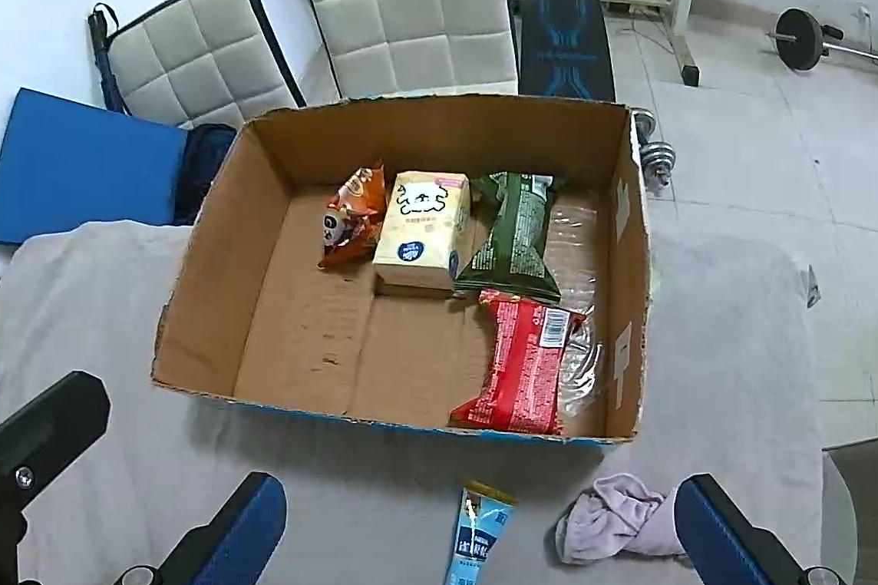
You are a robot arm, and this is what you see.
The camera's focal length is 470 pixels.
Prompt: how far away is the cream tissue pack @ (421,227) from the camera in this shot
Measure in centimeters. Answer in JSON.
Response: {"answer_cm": 36.5}

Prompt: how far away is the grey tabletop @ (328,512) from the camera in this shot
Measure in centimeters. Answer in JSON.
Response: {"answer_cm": 34.4}

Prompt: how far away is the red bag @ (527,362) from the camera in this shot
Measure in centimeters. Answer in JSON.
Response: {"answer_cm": 33.4}

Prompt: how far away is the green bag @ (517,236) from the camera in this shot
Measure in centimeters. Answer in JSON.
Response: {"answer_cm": 34.8}

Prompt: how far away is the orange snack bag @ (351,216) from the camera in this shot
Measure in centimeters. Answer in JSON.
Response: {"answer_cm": 36.5}

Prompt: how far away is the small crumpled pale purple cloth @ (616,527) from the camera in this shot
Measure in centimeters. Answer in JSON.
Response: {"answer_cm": 31.8}

